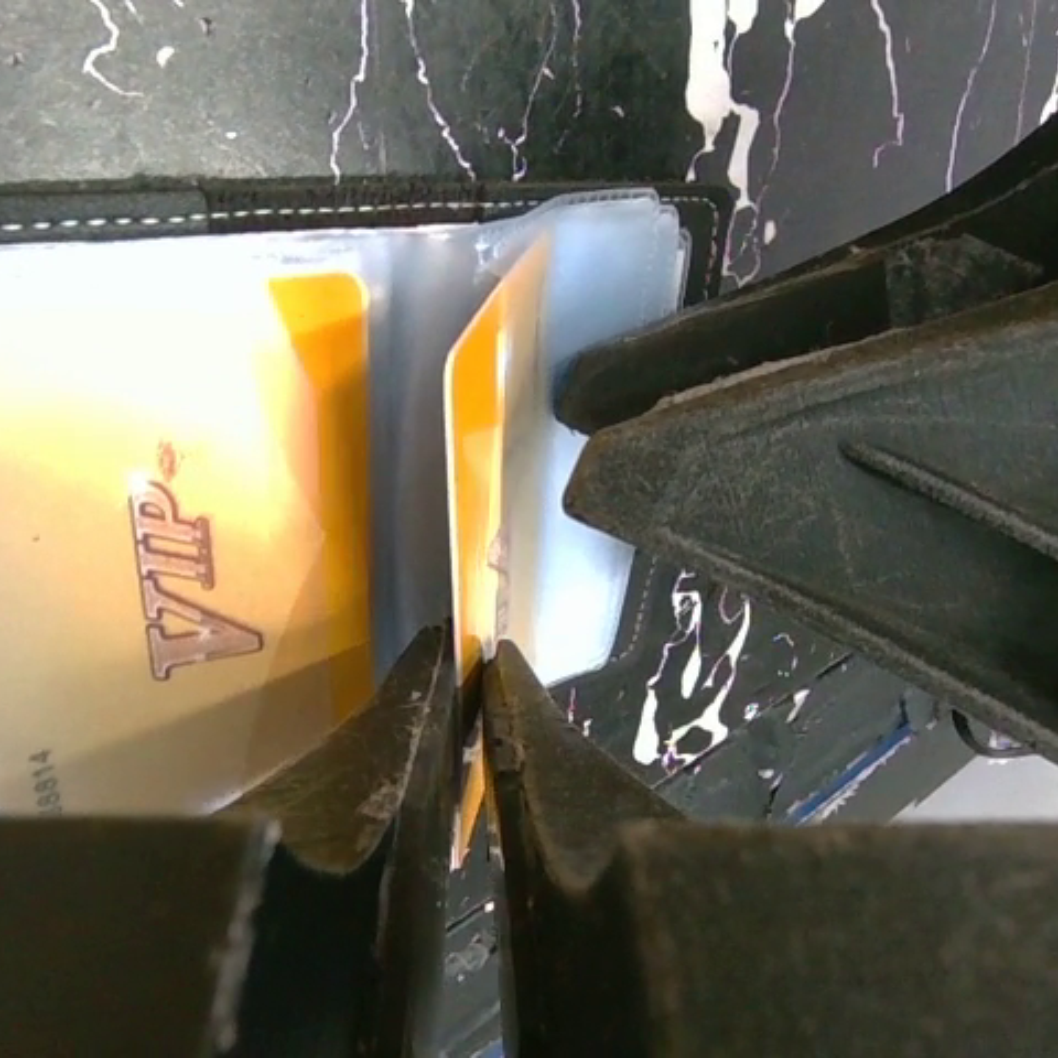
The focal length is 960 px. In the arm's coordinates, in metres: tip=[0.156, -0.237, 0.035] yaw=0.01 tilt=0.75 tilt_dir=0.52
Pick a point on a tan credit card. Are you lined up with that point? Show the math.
Tan credit card: at (137, 439)
Going straight down, the gripper lands at: (420, 616)
Gap right in the picture ~ -0.041 m
Gap up in the picture ~ 0.043 m
Picture right, in the arm's axes = (cos(yaw), sin(yaw)) = (cos(0.01), sin(0.01)) = (1.000, 0.010)
Picture up, in the arm's axes = (-sin(yaw), cos(yaw)) = (-0.010, 1.000)
Move = gap right * picture right + gap up * picture up = -0.041 * (1.000, 0.010) + 0.043 * (-0.010, 1.000) = (-0.041, 0.043) m
Goal = tip + move = (0.156, -0.237) + (-0.041, 0.043) = (0.115, -0.194) m
Distance to move = sqrt((-0.041)**2 + 0.043**2) = 0.059 m
Lined up (within 0.02 m)? 0.059 >= 0.02, so no
